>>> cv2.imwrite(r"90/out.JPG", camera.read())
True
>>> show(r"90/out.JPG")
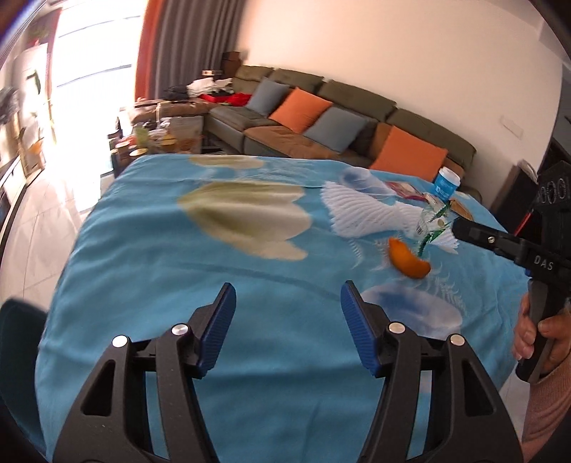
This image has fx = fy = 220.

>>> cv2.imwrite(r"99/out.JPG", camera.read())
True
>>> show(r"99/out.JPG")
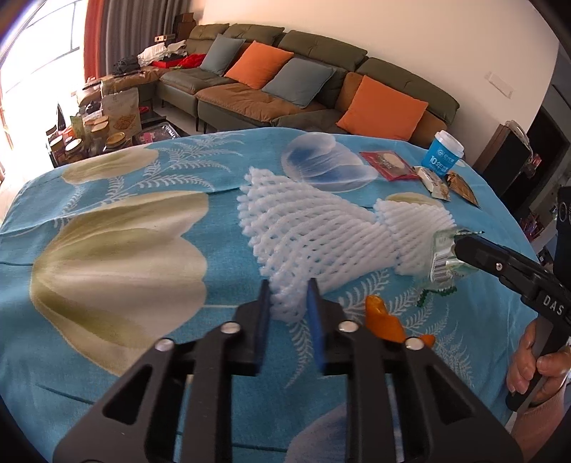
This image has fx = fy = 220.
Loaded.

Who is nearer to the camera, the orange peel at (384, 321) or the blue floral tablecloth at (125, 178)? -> orange peel
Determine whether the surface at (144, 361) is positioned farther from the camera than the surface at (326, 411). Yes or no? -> no
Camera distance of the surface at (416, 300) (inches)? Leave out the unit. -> 6
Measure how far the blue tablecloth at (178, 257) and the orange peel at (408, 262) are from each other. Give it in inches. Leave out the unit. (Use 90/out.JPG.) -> 10
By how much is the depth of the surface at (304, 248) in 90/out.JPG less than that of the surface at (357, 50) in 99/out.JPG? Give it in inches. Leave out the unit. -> 33
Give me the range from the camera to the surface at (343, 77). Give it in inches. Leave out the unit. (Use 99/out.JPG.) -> 46
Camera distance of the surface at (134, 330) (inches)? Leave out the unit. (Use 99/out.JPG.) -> 4
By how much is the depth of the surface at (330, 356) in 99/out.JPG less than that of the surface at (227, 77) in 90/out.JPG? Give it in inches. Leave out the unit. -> 101
